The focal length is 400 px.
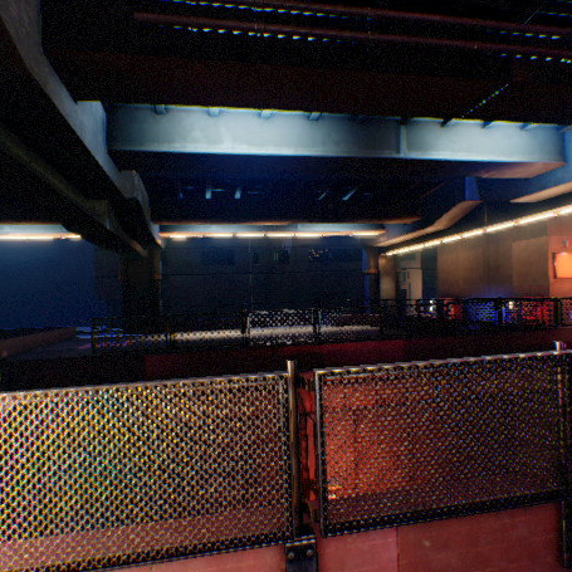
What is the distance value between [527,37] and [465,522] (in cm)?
1159

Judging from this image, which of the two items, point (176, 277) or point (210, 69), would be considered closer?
point (210, 69)

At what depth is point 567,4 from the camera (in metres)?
9.91

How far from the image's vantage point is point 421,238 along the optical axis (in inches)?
1192

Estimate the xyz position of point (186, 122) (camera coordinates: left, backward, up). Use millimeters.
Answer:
(3401, -13810, 5552)

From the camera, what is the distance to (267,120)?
566 inches

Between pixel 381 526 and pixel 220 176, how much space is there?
2073 cm

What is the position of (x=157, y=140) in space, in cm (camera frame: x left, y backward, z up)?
(433, -1359, 489)

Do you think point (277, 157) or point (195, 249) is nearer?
point (277, 157)

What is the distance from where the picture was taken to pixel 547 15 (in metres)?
10.2

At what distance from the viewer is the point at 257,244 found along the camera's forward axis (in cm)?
4783

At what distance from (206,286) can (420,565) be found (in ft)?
144

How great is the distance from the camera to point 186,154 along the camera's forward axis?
45.6 ft

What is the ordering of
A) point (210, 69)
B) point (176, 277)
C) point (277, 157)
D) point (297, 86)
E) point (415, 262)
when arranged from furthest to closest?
point (415, 262) → point (176, 277) → point (277, 157) → point (297, 86) → point (210, 69)

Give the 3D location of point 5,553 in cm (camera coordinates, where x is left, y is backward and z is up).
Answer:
(203, -282, -194)

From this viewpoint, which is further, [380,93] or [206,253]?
[206,253]

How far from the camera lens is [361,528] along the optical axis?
2.83 metres

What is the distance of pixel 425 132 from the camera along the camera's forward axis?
51.3ft

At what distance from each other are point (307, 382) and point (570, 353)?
2200mm

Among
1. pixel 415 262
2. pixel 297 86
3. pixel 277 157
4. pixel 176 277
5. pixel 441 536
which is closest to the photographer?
pixel 441 536

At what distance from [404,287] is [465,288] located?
17.3 meters

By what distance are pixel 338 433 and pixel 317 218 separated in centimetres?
1560

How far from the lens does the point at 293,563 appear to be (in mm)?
2861
